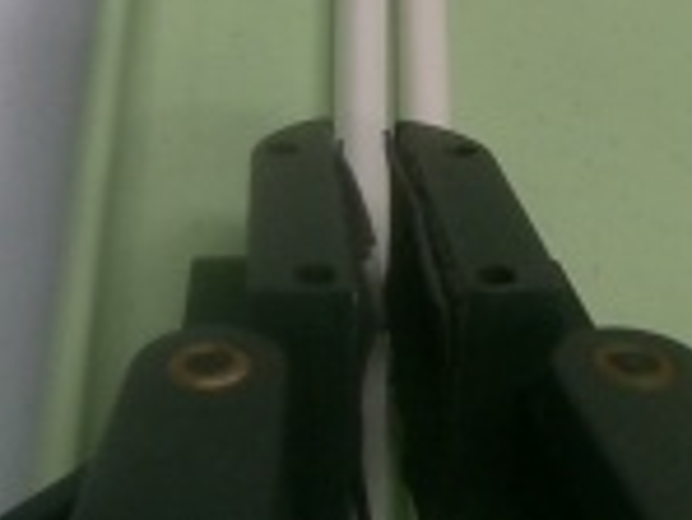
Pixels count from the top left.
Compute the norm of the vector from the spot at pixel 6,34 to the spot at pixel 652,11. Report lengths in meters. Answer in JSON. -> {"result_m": 0.109}
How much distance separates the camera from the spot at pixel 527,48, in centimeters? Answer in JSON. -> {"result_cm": 15.4}
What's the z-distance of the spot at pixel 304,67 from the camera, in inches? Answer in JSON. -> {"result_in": 5.2}
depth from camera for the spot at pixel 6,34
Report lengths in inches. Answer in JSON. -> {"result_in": 4.5}
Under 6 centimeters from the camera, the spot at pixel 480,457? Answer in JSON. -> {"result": false}
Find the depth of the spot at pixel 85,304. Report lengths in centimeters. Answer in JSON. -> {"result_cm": 10.6}
